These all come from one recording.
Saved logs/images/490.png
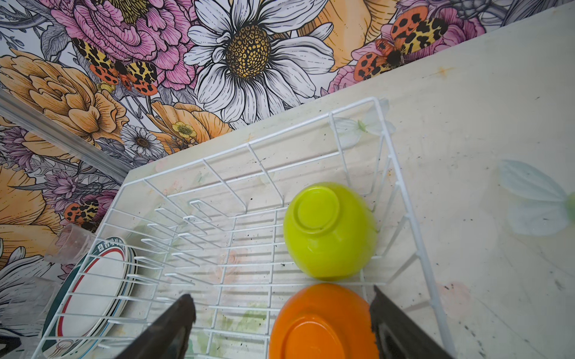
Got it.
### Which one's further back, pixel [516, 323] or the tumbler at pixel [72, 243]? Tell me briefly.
the tumbler at pixel [72, 243]

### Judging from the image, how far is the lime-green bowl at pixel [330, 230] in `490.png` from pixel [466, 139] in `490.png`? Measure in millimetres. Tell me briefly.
approx 223 millimeters

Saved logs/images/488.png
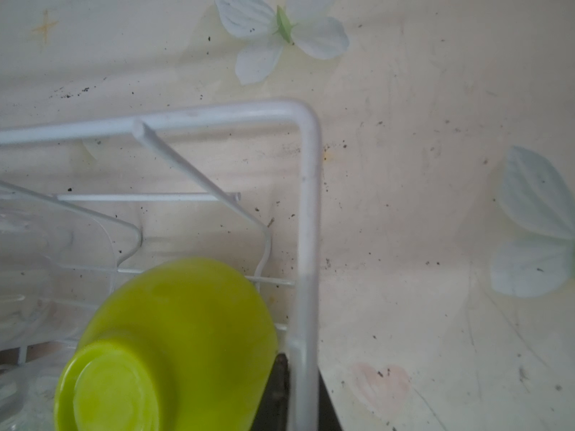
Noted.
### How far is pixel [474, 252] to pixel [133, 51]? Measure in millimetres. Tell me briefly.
About 311 millimeters, straight-line.

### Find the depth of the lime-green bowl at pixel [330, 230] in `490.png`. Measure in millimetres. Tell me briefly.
Depth: 196 millimeters.

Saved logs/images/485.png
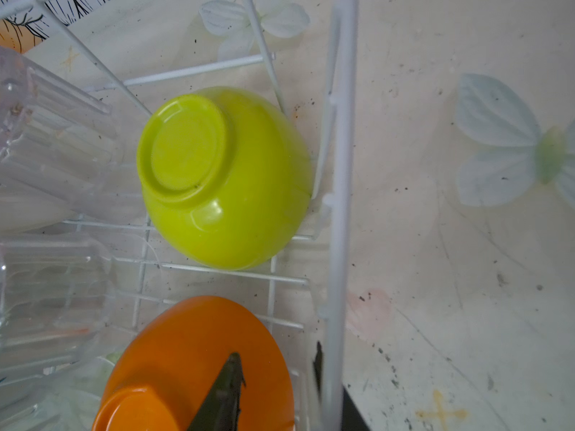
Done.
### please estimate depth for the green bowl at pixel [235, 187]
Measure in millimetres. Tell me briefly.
About 109 millimeters.

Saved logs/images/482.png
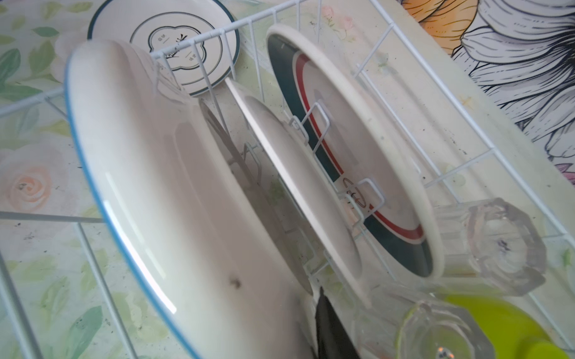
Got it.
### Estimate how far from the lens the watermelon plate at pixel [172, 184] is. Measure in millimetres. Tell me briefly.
I'd say 60 millimeters.

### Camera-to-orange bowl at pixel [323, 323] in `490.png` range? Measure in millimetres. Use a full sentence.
The camera is 159 millimeters from the orange bowl at pixel [323, 323] in `490.png`.

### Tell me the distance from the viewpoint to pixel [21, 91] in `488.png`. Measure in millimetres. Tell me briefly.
It's 259 millimeters away.

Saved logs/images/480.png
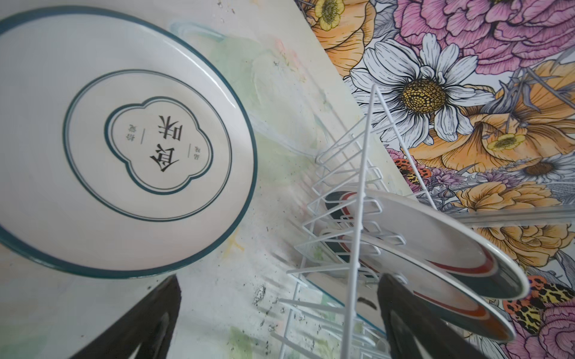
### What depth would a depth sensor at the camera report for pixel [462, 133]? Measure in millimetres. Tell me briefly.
530 millimeters.

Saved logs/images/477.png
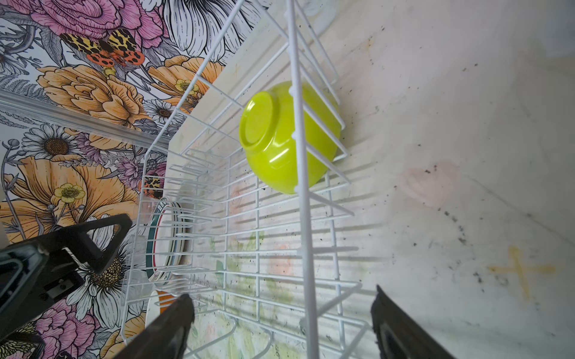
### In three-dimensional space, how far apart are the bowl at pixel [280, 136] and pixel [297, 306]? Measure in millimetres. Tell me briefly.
approx 162 millimeters

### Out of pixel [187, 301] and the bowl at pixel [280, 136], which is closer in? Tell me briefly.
Pixel [187, 301], by the look of it.

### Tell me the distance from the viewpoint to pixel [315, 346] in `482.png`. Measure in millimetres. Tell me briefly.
75 millimeters, roughly.

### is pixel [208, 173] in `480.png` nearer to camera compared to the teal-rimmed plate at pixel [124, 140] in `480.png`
No

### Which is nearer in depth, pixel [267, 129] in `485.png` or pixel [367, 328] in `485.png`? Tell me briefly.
The nearer one is pixel [267, 129] in `485.png`.

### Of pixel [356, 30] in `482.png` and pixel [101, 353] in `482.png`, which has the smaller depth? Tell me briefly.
That would be pixel [101, 353] in `482.png`.

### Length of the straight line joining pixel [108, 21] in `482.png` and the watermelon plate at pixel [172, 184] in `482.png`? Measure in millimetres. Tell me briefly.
Best guess: 351 millimeters.

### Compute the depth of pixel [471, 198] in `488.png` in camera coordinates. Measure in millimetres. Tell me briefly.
Roughly 148 millimeters from the viewpoint.

